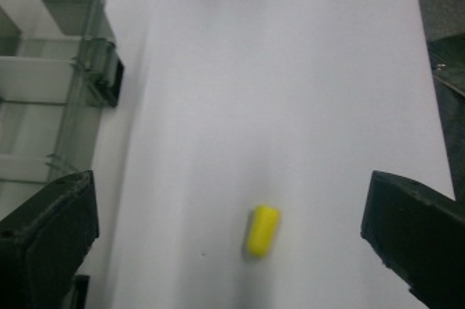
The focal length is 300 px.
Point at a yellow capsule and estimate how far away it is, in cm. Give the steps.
Pixel: (267, 214)
Opposite edges: (256, 255), (269, 206)
Apparent size = √((269 - 256)² + (255 - 206)²) = 51 px
Physical size ≈ 2.5 cm
Distance = focal length × physical size / apparent size = 300 × 2.5 / 51 = 14.7 cm
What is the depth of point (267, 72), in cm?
18.4
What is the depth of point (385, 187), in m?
0.082
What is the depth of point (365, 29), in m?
0.192
